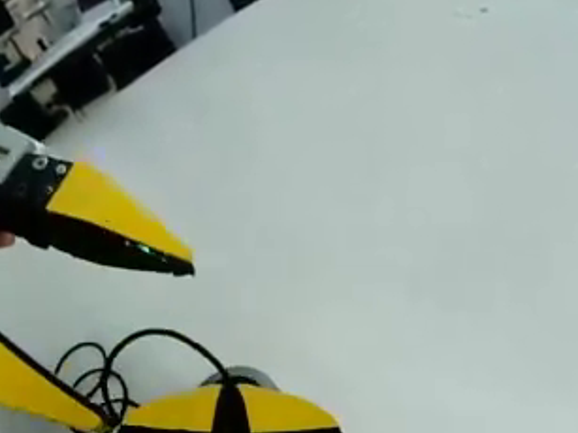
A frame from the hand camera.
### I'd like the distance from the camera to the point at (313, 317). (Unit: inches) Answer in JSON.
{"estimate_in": 7.4}

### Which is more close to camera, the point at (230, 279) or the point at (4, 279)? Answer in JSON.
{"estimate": "point at (230, 279)"}

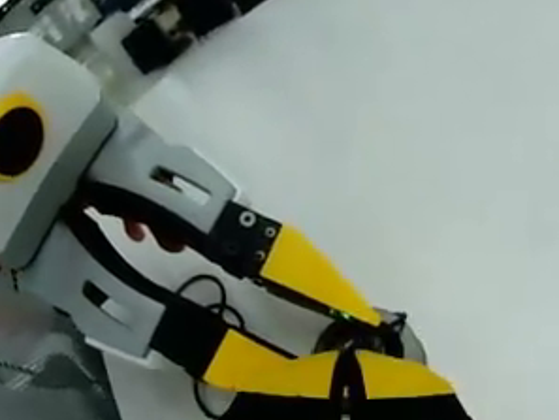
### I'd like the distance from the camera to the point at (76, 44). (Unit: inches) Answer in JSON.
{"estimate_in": 174.4}

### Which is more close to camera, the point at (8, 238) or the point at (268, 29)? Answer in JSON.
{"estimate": "point at (8, 238)"}

